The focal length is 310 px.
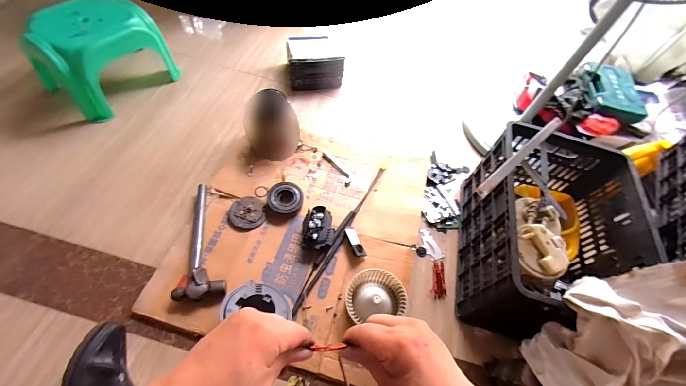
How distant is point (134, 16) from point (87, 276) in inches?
33.88

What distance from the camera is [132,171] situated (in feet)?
3.180

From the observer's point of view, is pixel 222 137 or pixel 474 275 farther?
pixel 222 137

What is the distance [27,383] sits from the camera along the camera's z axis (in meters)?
0.639

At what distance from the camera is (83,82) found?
0.968 m

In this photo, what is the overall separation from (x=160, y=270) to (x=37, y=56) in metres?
0.781

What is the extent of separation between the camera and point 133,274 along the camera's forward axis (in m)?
0.786

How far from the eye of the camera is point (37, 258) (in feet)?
2.550

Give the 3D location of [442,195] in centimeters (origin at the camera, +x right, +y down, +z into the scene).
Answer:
(33.0, 0.7, 102.0)

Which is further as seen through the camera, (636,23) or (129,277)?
(636,23)

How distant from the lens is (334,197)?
97.1cm

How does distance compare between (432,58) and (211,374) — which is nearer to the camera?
(211,374)

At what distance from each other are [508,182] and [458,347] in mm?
431

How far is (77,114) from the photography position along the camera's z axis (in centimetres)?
109.6

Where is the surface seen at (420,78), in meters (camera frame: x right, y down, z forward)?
(0.346, -0.512, 1.388)

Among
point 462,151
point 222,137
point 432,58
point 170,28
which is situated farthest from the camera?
point 170,28

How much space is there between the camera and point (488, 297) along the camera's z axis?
26.71 inches

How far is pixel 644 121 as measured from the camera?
3.882 feet

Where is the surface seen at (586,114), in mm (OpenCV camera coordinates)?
(872, -279, 1105)

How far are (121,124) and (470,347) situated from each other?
1.300m

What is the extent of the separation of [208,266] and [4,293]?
0.468 meters

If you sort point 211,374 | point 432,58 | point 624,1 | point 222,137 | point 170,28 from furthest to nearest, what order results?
point 170,28 → point 432,58 → point 222,137 → point 624,1 → point 211,374

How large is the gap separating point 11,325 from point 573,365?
118.4 centimetres
